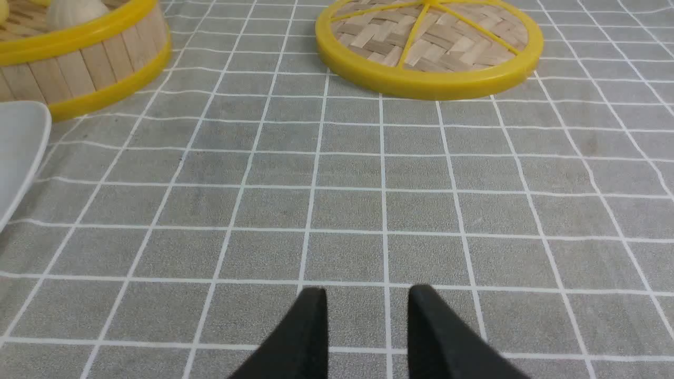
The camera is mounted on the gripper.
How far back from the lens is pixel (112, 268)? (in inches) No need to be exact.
Looks like 11 inches.
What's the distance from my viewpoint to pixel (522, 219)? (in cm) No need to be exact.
I'd estimate 30 centimeters.
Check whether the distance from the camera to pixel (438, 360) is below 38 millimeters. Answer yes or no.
no
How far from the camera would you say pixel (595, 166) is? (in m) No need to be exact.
Estimated at 0.34 meters.
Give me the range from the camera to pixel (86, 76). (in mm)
Pixel (86, 76) sits about 372 millimeters away.
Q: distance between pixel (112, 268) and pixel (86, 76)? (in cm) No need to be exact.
Straight line: 18 centimeters.
